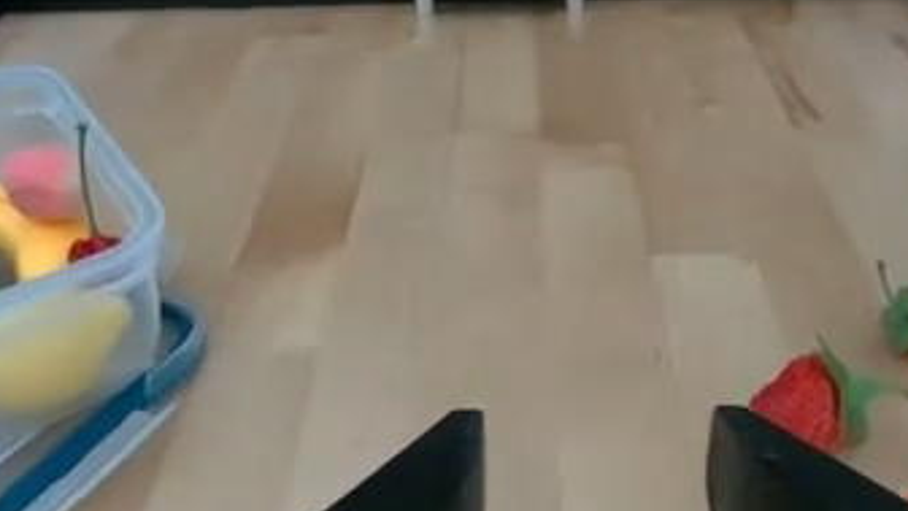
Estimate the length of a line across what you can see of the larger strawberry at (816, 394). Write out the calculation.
True size ≈ 3.5 cm
Edge pixels: (782, 372), (868, 427)
Apparent size = √((868 - 782)² + (427 - 372)²) = 102 px
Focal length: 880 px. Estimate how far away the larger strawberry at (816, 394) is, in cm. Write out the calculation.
Distance from the camera = focal length · true size / apparent size = 880 · 3.5 / 102 = 30.2 cm
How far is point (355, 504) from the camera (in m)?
0.079
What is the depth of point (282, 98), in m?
0.514
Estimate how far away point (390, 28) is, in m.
0.586
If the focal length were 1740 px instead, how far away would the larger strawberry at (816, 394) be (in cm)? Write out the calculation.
Distance from the camera = focal length · true size / apparent size = 1740 · 3.5 / 102 = 59.7 cm
